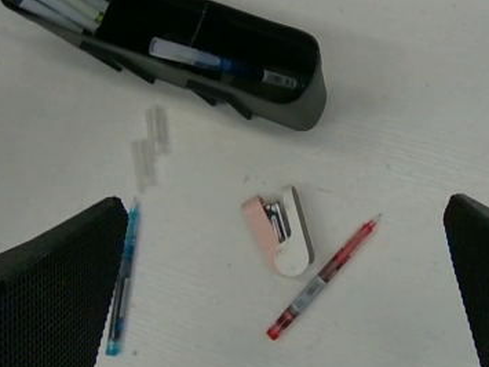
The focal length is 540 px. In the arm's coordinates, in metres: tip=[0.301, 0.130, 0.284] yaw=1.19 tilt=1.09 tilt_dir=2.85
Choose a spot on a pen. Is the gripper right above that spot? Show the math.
Pen: pixel (305, 298)
Going straight down, the gripper lands at: (350, 225)
Offset right in the image ≈ -0.035 m
Offset up in the image ≈ -0.054 m
Image right, in the arm's axes = (cos(yaw), sin(yaw)) = (cos(1.19), sin(1.19)) = (0.372, 0.928)
Image up, in the arm's axes = (-sin(yaw), cos(yaw)) = (-0.928, 0.372)
Move = offset right · image right + offset up · image up = -0.035 · (0.372, 0.928) + (-0.054) · (-0.928, 0.372) = (0.037, -0.053) m
Goal = tip + move = (0.301, 0.130) + (0.037, -0.053) = (0.338, 0.077) m
Length of the move = √(0.037² + (-0.053)²) = 0.065 m
Lined up (within 0.02 m)? 0.065 ≥ 0.02, so no
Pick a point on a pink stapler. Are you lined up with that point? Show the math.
Pink stapler: pixel (277, 226)
Going straight down, the gripper lands at: (350, 225)
Offset right in the image ≈ -0.052 m
Offset up in the image ≈ -0.002 m
Image right, in the arm's axes = (cos(yaw), sin(yaw)) = (cos(1.19), sin(1.19)) = (0.372, 0.928)
Image up, in the arm's axes = (-sin(yaw), cos(yaw)) = (-0.928, 0.372)
Move = offset right · image right + offset up · image up = -0.052 · (0.372, 0.928) + (-0.002) · (-0.928, 0.372) = (-0.017, -0.049) m
Goal = tip + move = (0.301, 0.130) + (-0.017, -0.049) = (0.284, 0.081) m
Length of the move = √((-0.017)² + (-0.049)²) = 0.052 m
Lined up (within 0.02 m)? 0.052 ≥ 0.02, so no
